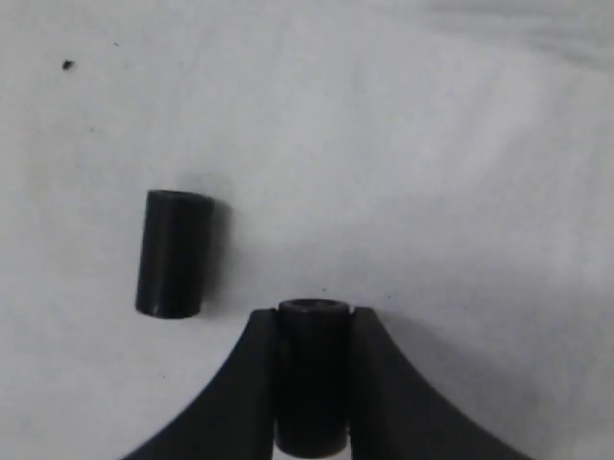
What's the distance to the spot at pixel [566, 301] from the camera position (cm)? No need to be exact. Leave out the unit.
12
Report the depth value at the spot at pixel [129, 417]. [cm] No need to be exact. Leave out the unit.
13
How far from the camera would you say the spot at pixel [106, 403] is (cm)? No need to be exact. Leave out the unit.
13
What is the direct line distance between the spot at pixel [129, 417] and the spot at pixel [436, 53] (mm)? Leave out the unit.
129
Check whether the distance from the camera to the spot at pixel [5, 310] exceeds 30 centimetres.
No
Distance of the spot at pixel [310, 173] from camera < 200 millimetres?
Yes
